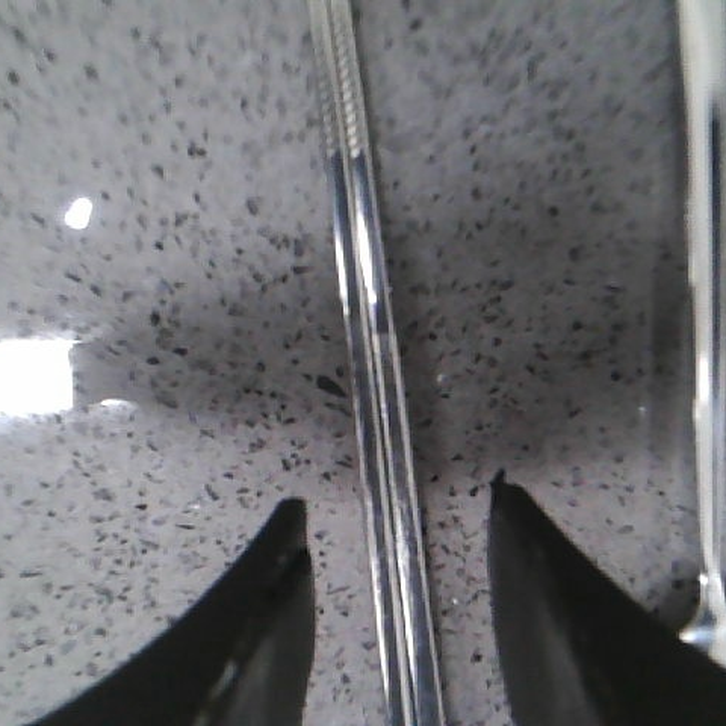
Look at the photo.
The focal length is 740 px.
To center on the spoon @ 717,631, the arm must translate right.
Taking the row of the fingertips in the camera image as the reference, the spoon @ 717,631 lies below it.
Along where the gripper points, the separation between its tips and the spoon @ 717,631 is 4.7cm.
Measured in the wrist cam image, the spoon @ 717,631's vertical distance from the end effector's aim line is 5.7cm down.
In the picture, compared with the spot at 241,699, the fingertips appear higher.
